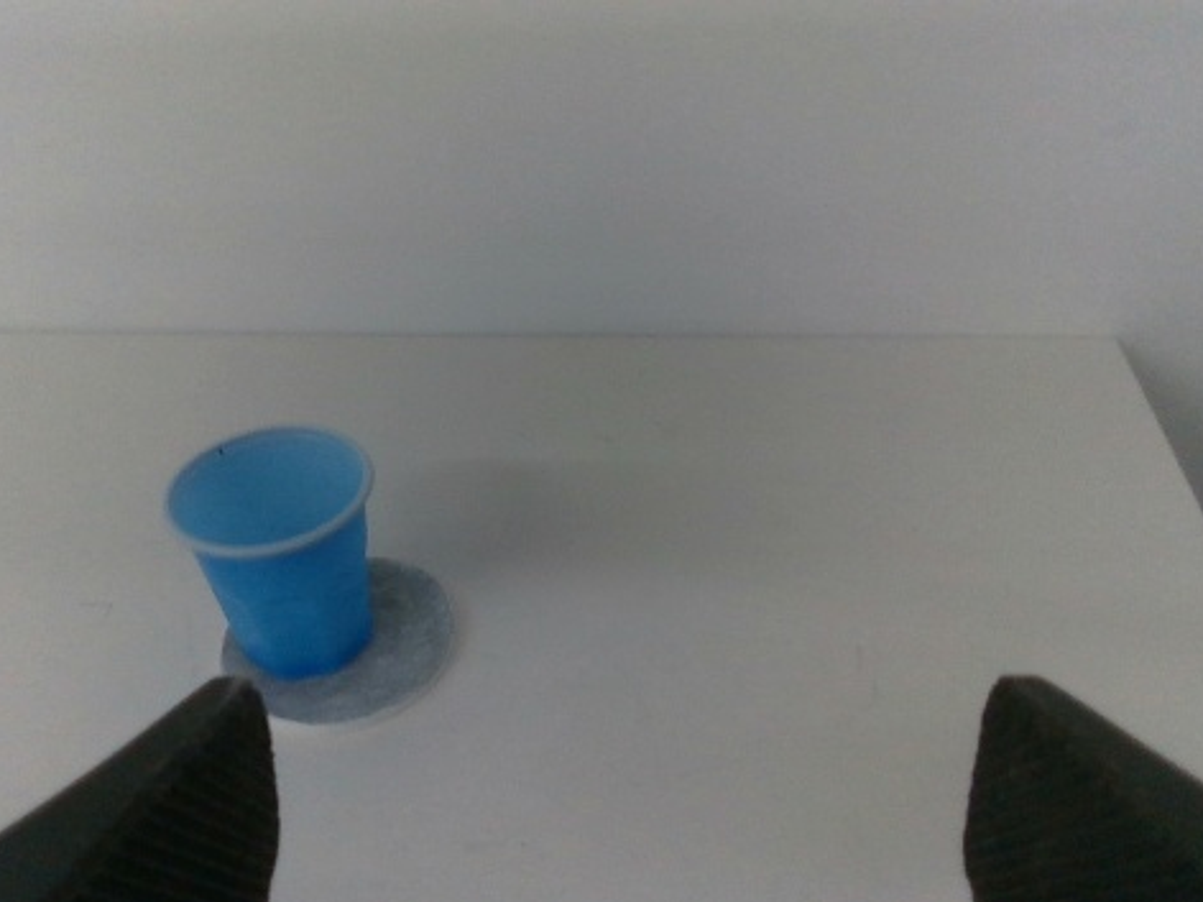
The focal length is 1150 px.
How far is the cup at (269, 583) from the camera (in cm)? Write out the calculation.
Actual span ≈ 9.0 cm
Endpoints: (269, 430), (269, 673)
Apparent span = 673 − 430 = 243 px
Distance = focal length × actual span ÷ apparent span = 1150 × 9.0 ÷ 243 = 42.6 cm
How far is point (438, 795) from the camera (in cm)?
39.3
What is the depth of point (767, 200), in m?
0.591
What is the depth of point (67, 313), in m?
0.656
